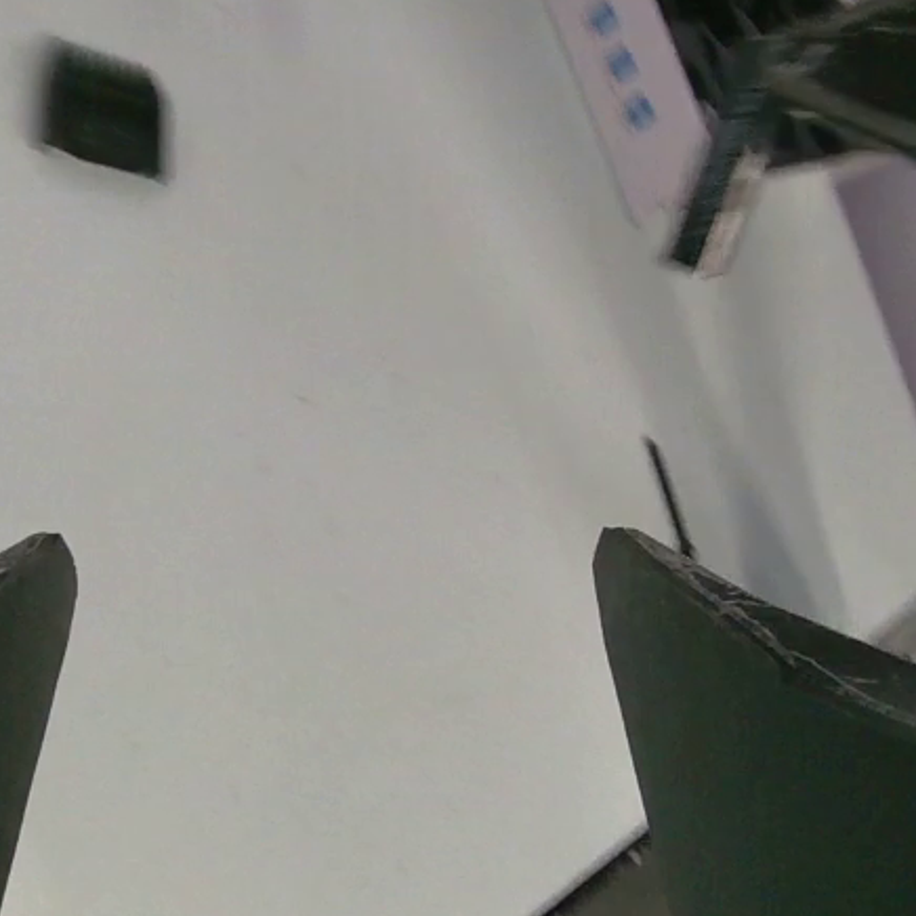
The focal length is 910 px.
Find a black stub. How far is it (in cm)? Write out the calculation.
Position in the image: (97, 91)
Edge pixels: (41, 93), (161, 124)
Size in pixels = √((161 − 41)² + (124 − 93)²) = 124 px
True size ≈ 4.7 cm
Depth = focal length × true size ÷ size in pixels = 910 × 4.7 ÷ 124 = 34.5 cm
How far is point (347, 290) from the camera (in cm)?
40.9
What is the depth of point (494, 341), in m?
0.456
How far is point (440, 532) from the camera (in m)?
0.407
